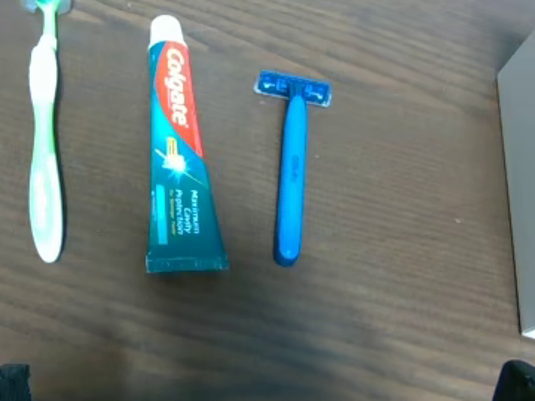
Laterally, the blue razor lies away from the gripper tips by 2.9 centimeters to the right.
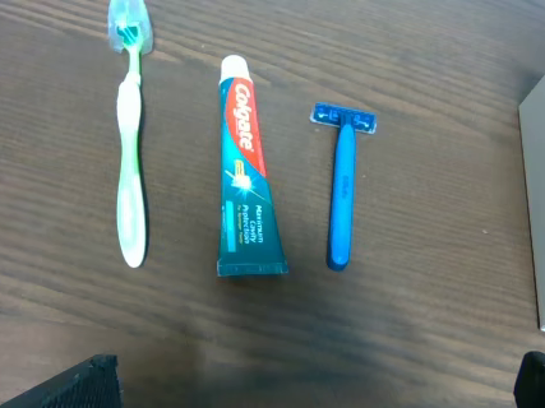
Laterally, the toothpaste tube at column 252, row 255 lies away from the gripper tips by 2.8 centimeters to the left.
